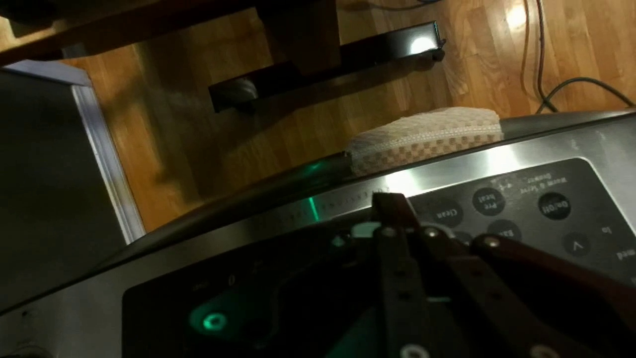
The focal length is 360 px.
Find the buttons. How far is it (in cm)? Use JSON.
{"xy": [489, 201], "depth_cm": 22.1}
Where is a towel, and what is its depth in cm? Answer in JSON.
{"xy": [427, 136], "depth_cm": 36.9}
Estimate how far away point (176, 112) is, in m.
1.102
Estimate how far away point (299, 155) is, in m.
1.092
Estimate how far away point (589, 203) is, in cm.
21.0
